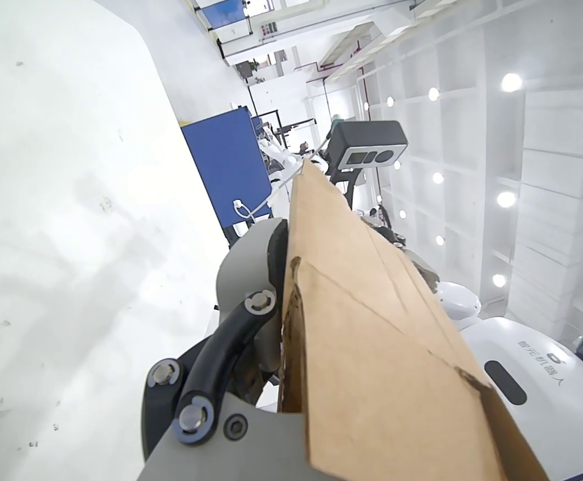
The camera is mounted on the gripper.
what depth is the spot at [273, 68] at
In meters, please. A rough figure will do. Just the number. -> 7.00
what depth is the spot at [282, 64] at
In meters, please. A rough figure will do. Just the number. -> 6.99
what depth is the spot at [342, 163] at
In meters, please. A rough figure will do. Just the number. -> 0.24
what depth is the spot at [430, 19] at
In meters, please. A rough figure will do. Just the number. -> 5.79
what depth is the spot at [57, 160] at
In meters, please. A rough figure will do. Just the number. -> 0.27
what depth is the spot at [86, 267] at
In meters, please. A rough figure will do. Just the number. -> 0.27
